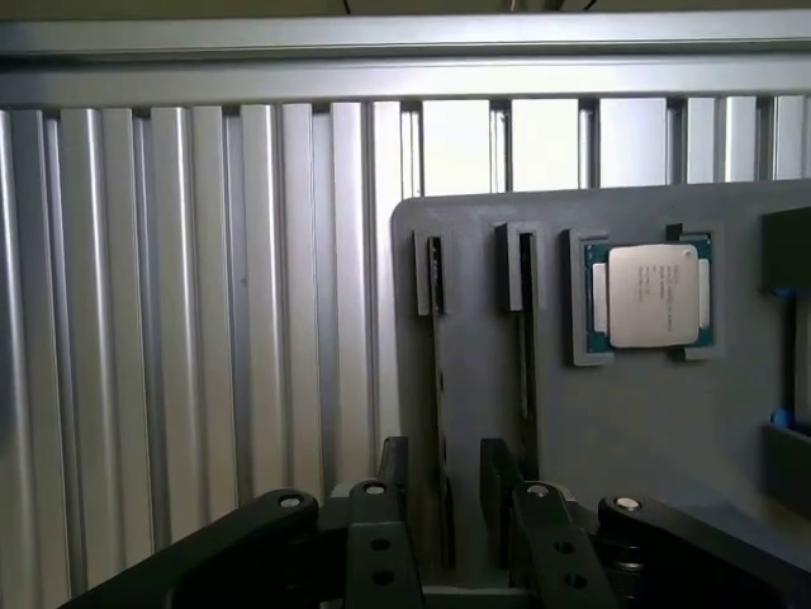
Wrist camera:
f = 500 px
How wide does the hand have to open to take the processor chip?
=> The processor chip: about 38 mm.
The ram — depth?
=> Roughly 214 mm from the viewpoint.
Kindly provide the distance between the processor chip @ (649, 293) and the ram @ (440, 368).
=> Roughly 92 mm.
